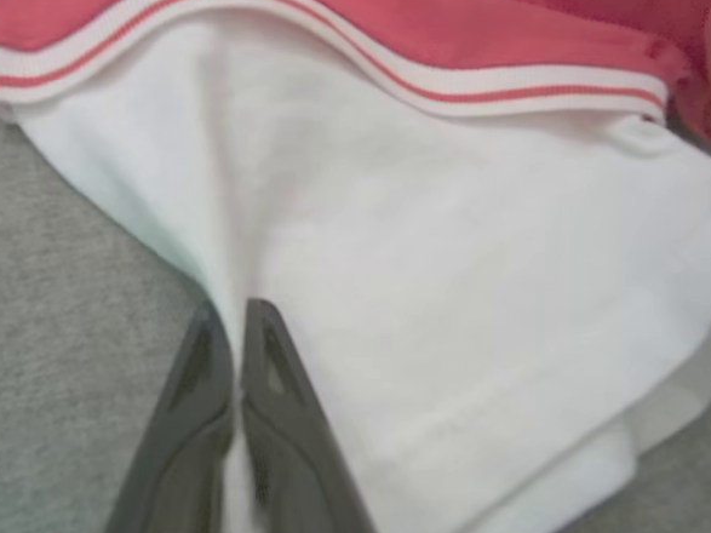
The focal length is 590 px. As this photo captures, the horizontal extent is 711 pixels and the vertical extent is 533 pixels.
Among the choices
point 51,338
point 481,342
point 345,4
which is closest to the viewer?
point 51,338

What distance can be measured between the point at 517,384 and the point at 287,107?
69 mm

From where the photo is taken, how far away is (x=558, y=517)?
9.8 cm

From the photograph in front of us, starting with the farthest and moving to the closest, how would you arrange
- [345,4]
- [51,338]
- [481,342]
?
[345,4]
[481,342]
[51,338]

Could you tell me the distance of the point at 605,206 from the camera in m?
0.135

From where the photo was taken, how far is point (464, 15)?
160 millimetres

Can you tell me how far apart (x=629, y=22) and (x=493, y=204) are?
0.073m

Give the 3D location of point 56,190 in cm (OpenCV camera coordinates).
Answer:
(-5.8, -1.5, 10.7)

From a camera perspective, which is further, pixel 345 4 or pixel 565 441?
pixel 345 4

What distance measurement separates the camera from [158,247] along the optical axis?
104 millimetres

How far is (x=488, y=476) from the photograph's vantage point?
0.098 meters

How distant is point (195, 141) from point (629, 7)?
0.122 meters

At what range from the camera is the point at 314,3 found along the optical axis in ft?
0.437

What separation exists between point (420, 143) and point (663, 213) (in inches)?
1.96

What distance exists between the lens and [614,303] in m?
0.120

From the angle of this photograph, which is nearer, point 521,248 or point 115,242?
point 115,242

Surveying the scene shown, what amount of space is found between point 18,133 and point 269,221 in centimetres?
5.6

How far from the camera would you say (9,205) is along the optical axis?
101mm

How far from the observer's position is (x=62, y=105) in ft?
0.367

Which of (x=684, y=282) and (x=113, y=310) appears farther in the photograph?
(x=684, y=282)

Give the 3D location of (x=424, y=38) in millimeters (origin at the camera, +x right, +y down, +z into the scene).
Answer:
(17, -57, 155)

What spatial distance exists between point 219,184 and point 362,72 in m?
0.051

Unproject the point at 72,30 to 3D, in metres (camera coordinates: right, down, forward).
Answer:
(-0.060, -0.051, 0.118)
